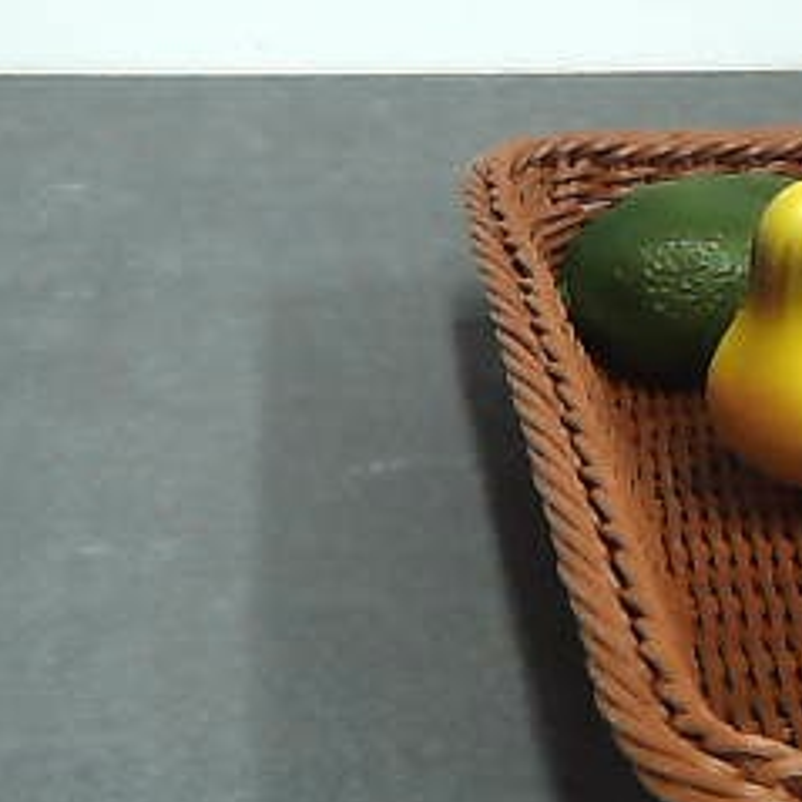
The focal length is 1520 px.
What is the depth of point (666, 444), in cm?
39.9
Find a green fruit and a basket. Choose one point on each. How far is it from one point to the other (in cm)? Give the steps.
Green fruit: pixel (656, 273), depth ≈ 40.0 cm
Basket: pixel (729, 592), depth ≈ 34.3 cm
Difference in the image plane ≈ 8.1 cm
Depth difference = 40.0 - 34.3 = 5.7 cm
Straight-line distance = √(difference in the image plane² + depth difference²) = √(8.1² + 5.7²) = 9.9 cm
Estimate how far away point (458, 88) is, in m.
0.70
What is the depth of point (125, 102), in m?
0.69
